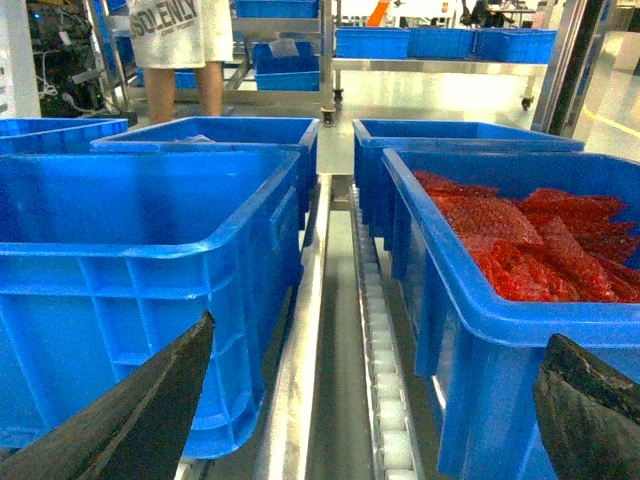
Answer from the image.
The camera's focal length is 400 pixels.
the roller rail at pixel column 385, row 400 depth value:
362 mm
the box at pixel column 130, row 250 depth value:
213 mm
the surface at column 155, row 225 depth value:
571 mm
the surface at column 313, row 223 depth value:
720 mm
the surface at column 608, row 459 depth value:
76 mm
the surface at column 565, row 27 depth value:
779 mm
